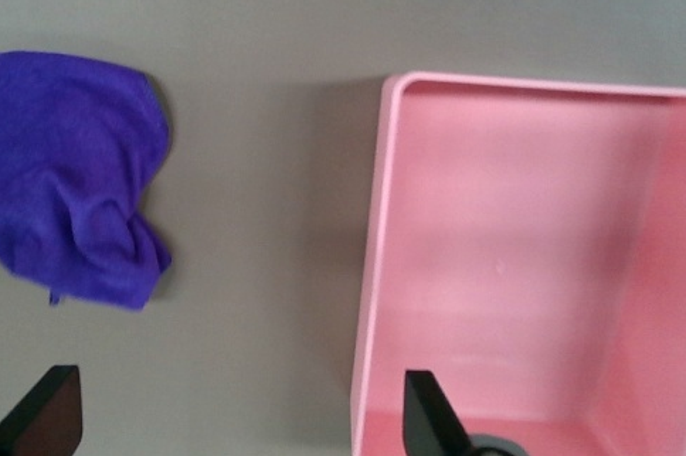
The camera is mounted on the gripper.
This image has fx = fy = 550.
As seen in the frame, should the pink bin at column 550, row 255 be carried up or down to reach the purple cloth at column 71, row 136? up
Quick check: if the gripper pushes 15 centimeters straight ahead, do the fingertips go beyond the pink bin at column 550, row 255? nope
When the pink bin at column 550, row 255 is moved to the purple cloth at column 71, row 136, does it go right or left in the photo? left
